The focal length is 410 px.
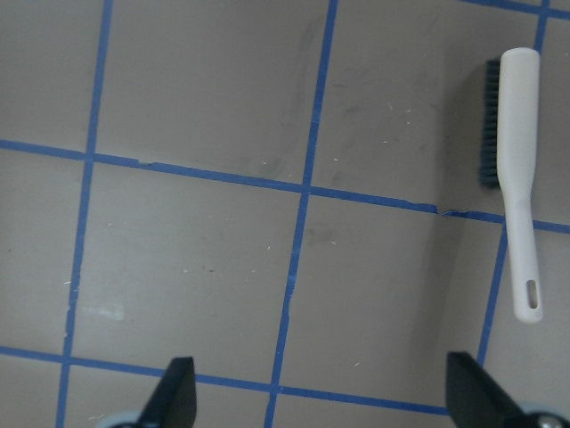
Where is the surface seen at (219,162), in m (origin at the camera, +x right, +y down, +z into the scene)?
(-0.075, -0.059, 0.464)

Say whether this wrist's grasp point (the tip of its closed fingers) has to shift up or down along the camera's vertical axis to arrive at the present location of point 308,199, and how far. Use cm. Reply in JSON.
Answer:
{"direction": "up", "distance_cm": 7.6}

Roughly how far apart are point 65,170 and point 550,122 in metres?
0.550

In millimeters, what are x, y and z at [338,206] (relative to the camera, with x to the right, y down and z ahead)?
(60, -10, 471)

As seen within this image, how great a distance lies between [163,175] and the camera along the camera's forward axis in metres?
0.463

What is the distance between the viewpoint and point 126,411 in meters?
0.488

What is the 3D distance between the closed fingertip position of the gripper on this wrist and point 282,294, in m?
0.320

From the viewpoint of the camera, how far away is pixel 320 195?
469mm

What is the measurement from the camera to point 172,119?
45.8 cm

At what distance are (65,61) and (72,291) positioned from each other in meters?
0.256

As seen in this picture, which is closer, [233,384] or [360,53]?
[360,53]

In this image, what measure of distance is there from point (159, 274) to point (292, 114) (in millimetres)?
235

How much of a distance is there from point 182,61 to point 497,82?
0.350 m

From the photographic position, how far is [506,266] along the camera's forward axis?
480 millimetres

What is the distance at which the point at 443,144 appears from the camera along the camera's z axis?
46.7cm

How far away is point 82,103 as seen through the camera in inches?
17.89

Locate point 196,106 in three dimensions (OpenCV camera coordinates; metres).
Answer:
(-0.100, -0.120, 0.457)

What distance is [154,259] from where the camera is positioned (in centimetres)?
47.2

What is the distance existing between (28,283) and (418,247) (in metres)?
0.449

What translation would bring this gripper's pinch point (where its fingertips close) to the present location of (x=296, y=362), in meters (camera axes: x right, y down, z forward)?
(-0.001, 0.115, 0.326)

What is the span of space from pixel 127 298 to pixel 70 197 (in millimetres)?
130

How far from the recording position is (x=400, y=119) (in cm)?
46.4

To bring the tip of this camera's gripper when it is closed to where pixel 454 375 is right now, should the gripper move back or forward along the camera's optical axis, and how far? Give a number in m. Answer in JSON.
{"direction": "back", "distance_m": 0.023}
